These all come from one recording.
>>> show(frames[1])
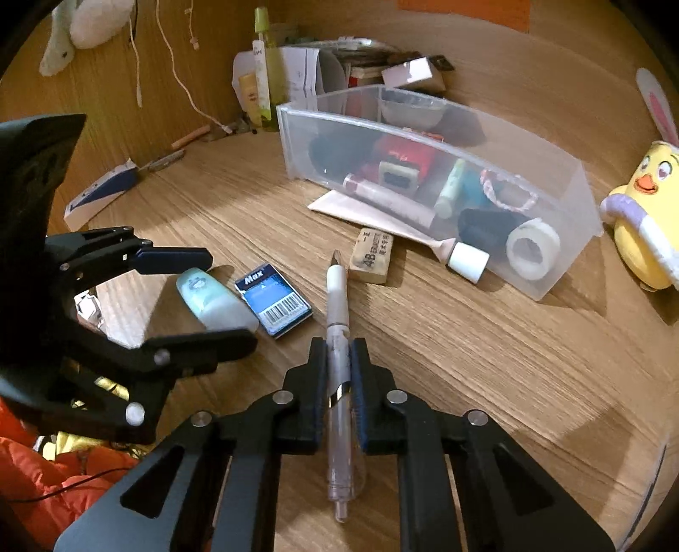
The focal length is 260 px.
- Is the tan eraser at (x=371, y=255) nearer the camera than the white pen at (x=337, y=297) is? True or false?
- false
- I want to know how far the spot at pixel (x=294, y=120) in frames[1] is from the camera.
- 7.5 inches
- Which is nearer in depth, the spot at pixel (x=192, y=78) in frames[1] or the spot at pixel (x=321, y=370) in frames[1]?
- the spot at pixel (x=321, y=370) in frames[1]
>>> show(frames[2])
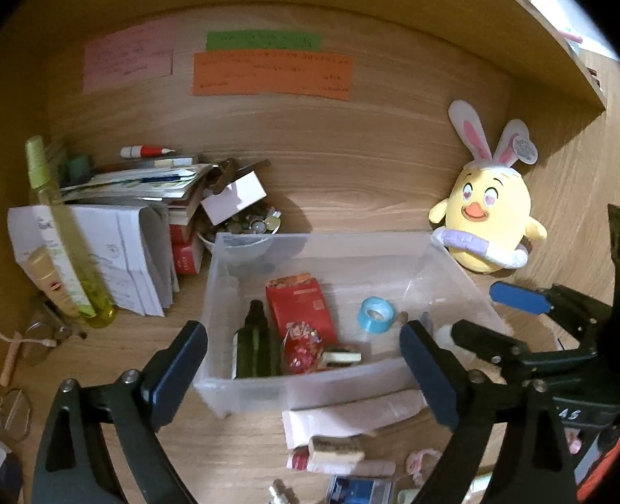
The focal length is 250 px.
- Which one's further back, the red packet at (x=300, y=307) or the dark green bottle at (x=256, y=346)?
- the red packet
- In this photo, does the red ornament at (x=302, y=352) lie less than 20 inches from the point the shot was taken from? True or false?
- true
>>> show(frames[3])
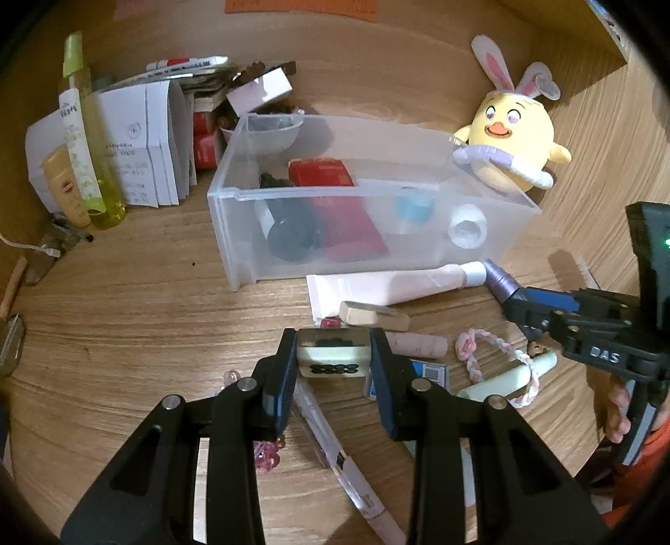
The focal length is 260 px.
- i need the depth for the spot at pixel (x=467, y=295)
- 7.6 inches
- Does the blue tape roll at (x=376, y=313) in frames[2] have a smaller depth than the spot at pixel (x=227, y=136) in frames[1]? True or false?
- true
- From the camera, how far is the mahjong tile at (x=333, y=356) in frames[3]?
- 4.3 inches
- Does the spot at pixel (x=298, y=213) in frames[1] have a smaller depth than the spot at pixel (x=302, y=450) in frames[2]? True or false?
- false
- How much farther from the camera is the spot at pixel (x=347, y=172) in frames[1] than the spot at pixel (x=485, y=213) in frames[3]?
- 1.4 inches
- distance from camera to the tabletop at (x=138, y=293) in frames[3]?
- 6.0 inches
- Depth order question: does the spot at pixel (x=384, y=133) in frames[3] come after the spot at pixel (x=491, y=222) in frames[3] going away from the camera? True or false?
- true
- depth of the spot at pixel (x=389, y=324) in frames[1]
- 5.6 inches
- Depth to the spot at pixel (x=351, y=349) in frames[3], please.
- 4.3 inches
